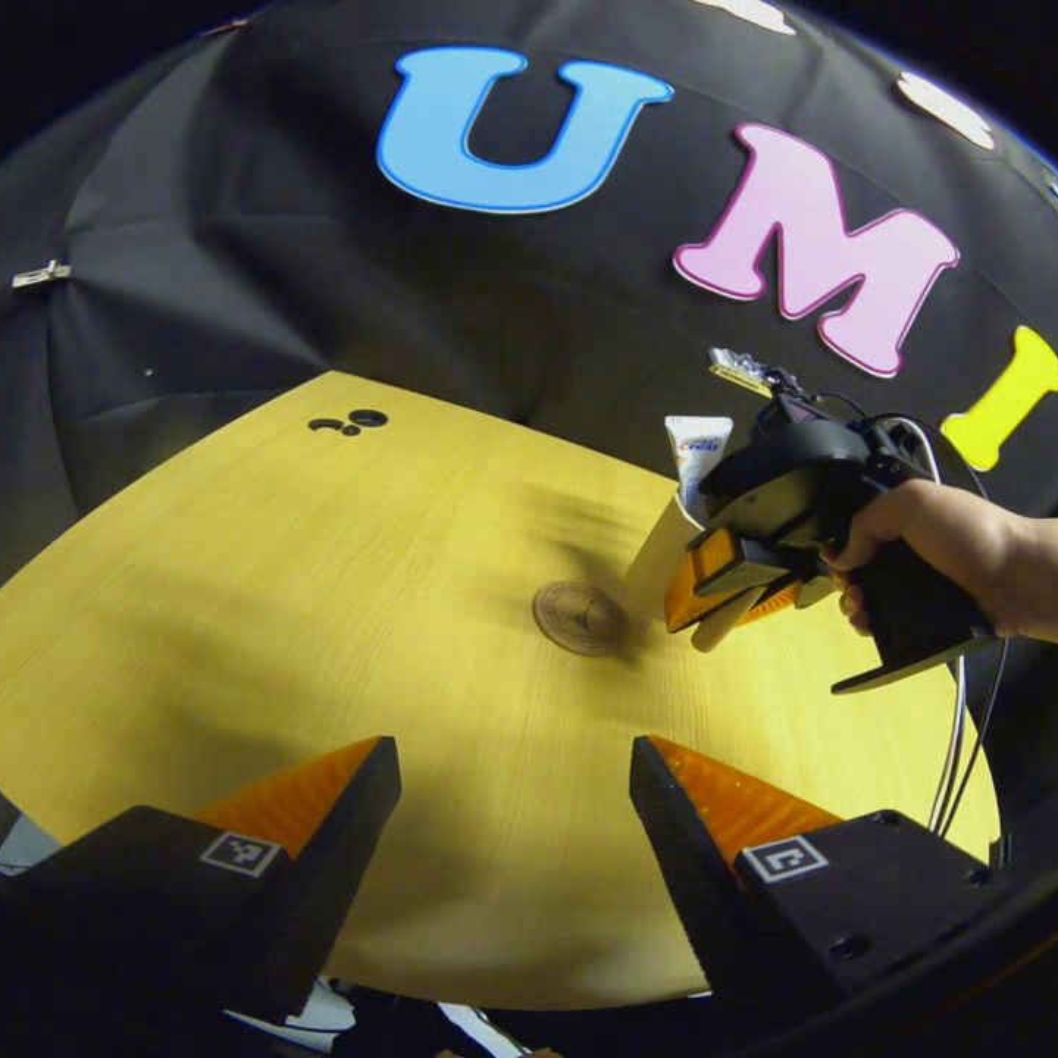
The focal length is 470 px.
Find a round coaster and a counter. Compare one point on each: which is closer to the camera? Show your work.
Round coaster: at (579, 616), depth ≈ 39.3 cm
Counter: at (290, 587), depth ≈ 32.0 cm
Depths: 32.0 < 39.3
Answer: counter
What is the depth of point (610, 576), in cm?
45.3
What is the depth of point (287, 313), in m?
0.55
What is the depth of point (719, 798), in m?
0.10
